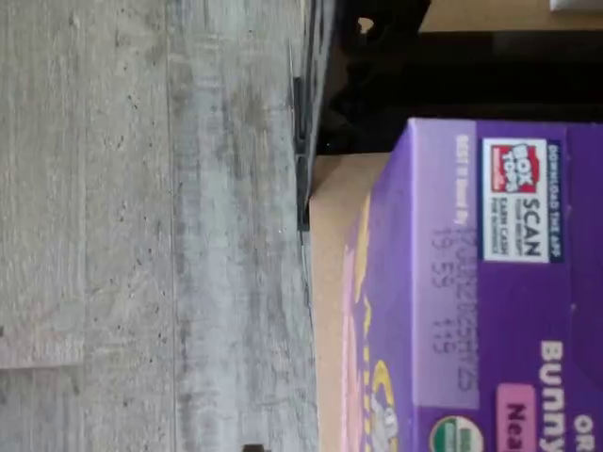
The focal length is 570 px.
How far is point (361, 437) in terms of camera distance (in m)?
0.18

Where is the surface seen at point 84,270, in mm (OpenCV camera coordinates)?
(-148, 23, 376)

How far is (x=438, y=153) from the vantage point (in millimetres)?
115

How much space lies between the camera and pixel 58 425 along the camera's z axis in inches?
14.18

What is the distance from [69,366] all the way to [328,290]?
181 mm

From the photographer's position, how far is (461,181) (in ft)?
0.37

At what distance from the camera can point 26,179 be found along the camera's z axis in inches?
15.08

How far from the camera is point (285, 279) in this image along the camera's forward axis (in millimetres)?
383

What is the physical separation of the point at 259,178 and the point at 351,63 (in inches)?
6.95

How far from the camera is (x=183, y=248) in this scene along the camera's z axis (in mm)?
382

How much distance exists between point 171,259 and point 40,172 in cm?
10.6

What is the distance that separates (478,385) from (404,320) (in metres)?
0.02

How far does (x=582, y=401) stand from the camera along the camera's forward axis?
0.352 ft

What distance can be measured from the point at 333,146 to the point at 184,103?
0.14 meters

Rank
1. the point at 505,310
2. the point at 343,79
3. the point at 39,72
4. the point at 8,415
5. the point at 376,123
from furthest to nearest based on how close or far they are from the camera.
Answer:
the point at 39,72
the point at 8,415
the point at 376,123
the point at 343,79
the point at 505,310

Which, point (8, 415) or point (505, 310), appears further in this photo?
point (8, 415)

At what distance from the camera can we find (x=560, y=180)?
0.11 meters

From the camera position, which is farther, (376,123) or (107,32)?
(107,32)

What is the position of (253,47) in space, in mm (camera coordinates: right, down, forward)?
(-40, -134, 405)

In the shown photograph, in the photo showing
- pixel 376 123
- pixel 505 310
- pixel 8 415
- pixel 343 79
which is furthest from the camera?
pixel 8 415

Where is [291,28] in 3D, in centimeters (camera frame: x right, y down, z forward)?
(-1.3, -14.9, 41.0)

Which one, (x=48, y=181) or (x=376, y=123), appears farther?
(x=48, y=181)
